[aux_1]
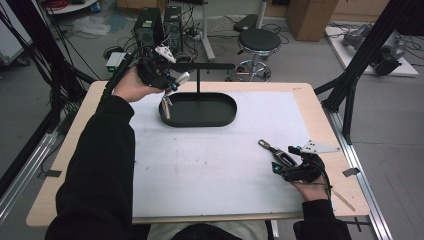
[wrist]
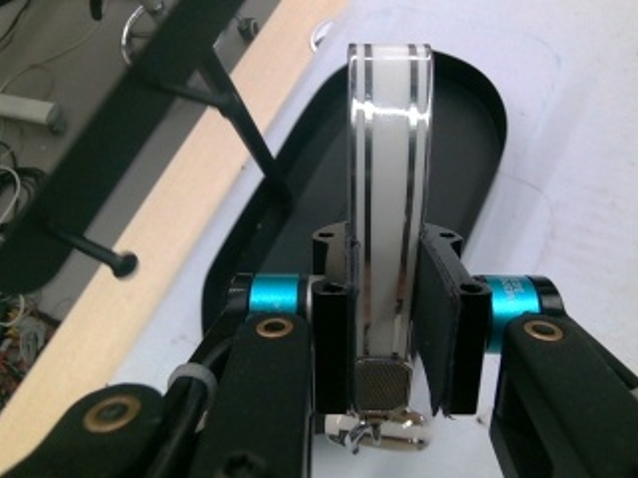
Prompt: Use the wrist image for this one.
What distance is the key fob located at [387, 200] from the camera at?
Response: about 8.9 cm

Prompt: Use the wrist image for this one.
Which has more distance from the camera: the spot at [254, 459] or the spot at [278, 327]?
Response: the spot at [278, 327]

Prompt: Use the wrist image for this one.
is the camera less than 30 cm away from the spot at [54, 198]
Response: yes

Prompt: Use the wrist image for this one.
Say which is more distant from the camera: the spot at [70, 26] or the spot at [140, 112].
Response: the spot at [70, 26]

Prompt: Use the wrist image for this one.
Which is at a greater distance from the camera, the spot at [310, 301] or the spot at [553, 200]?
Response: the spot at [553, 200]

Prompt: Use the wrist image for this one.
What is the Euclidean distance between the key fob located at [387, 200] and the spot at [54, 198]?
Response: about 12.5 cm

